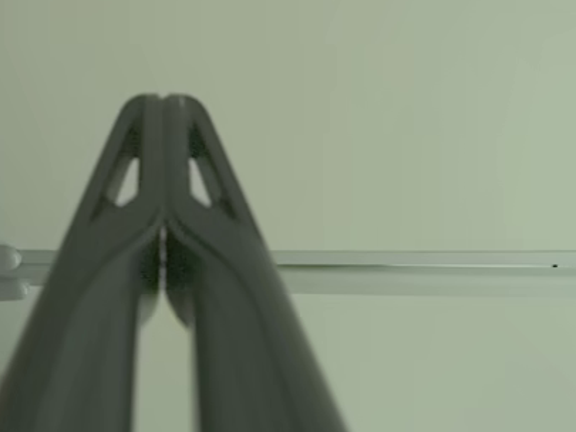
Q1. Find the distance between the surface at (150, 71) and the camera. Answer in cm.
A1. 73.1 cm

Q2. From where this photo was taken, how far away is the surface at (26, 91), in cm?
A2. 73.8 cm

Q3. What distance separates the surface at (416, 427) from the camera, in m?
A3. 1.170 m

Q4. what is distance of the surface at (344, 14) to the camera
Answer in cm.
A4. 69.1 cm

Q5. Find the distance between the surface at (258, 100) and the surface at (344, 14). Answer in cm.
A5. 13.5 cm

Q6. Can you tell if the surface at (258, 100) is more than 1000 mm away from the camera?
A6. no

